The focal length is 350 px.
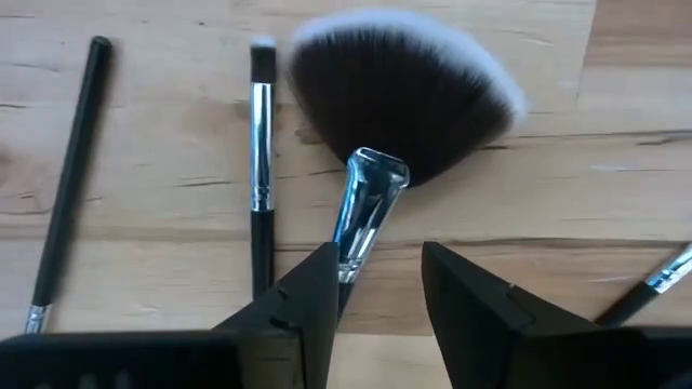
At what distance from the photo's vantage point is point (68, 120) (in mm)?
117

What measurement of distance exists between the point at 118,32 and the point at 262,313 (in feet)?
0.33

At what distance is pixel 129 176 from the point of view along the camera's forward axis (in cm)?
12.3

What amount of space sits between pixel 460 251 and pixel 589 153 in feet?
0.17

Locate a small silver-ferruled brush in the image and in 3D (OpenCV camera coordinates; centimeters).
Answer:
(261, 162), at (-3.0, -1.1, 11.6)

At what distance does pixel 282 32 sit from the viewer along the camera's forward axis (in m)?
0.10

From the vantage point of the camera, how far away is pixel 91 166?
0.12 m

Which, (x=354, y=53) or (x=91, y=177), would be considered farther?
(x=91, y=177)

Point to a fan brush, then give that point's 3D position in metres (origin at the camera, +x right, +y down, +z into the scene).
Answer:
(406, 108), at (0.016, -0.026, 0.106)

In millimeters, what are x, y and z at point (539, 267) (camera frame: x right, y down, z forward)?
(68, 26, 127)

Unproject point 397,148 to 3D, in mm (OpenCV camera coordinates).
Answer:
(14, -15, 109)

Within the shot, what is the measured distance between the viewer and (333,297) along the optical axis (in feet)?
0.29

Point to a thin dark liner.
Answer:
(68, 184)

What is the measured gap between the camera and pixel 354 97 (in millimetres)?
106

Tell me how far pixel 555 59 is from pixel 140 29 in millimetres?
126

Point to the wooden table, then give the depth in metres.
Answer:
(606, 98), 0.106 metres

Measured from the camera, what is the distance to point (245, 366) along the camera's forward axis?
0.04 metres

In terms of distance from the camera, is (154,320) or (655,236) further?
(154,320)

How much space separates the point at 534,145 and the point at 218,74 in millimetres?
103

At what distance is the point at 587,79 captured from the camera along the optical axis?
105 mm

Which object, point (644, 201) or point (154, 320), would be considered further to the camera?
point (154, 320)
